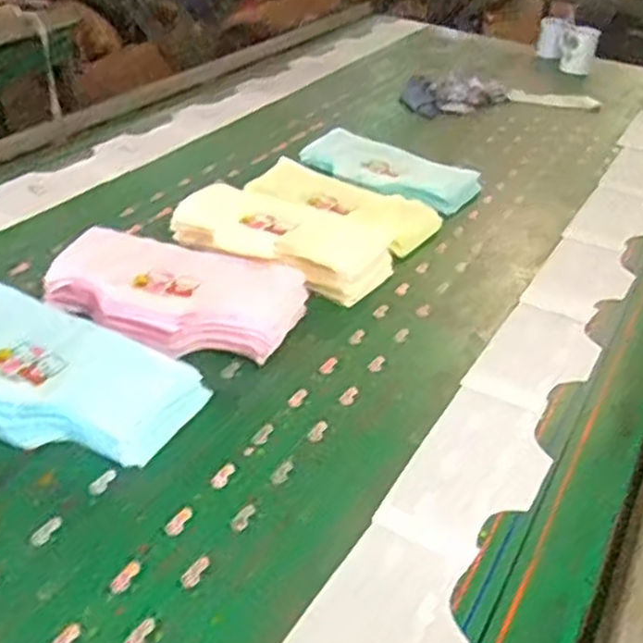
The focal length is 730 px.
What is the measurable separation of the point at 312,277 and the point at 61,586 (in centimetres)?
55.1

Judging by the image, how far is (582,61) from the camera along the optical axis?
2.149 meters

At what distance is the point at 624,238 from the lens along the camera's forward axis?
4.223ft

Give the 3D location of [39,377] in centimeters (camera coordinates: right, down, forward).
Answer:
(-32.0, 6.3, 84.0)

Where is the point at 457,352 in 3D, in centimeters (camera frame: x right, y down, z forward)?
(18.8, 4.3, 101.0)

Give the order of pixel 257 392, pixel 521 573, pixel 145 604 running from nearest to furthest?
pixel 145 604, pixel 521 573, pixel 257 392

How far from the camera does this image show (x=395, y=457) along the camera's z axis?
2.722ft

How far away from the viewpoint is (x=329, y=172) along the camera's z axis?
56.41 inches

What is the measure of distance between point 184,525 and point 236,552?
63 mm

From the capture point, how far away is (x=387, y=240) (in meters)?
1.214

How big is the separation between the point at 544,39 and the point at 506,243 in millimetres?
1363

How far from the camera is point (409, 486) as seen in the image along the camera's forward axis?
2.589 feet

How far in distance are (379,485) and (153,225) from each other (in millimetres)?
693

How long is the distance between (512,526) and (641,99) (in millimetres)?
1727

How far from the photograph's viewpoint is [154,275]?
1001 mm

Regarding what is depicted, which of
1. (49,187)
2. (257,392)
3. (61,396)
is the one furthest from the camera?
(49,187)

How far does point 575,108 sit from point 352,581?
1623mm

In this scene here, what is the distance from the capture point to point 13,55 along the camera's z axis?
231.6 centimetres

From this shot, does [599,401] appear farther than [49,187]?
No

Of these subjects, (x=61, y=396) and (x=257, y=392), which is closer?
(x=61, y=396)

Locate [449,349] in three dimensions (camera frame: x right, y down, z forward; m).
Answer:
(0.178, 0.039, 1.018)

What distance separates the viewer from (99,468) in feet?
2.606

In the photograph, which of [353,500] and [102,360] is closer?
[353,500]
